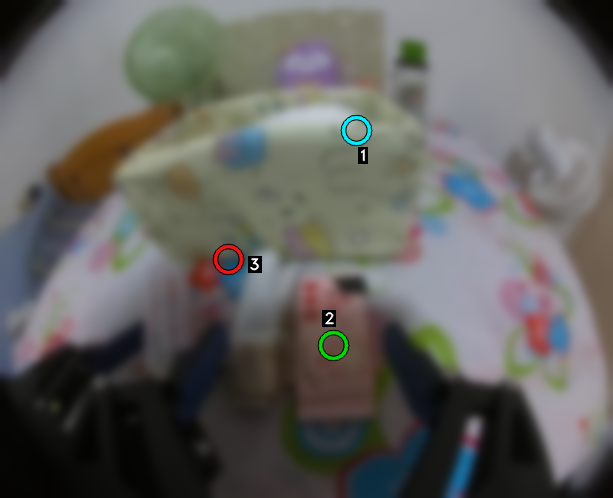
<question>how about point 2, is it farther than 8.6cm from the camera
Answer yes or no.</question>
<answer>yes</answer>
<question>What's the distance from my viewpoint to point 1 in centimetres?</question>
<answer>9.6cm</answer>
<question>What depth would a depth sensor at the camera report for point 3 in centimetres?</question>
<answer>17.5cm</answer>
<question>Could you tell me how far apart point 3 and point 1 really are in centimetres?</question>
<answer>12.9cm</answer>
